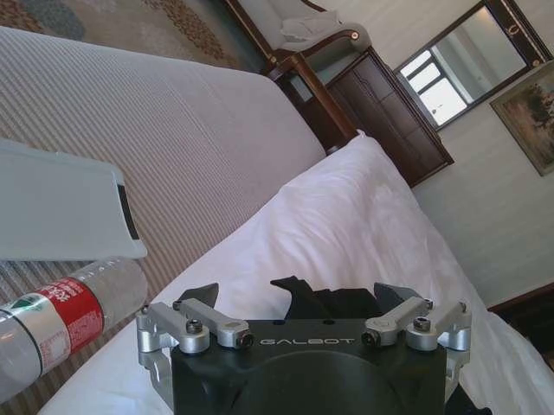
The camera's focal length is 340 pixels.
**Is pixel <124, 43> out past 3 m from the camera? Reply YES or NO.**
NO

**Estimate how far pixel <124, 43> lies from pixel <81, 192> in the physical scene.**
roughly 1.45 m

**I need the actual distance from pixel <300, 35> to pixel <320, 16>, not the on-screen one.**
roughly 0.40 m

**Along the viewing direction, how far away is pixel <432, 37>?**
roughly 2.94 m

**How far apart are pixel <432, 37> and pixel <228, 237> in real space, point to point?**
roughly 3.18 m

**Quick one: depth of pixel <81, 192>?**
roughly 0.40 m

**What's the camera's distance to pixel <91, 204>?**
roughly 0.40 m

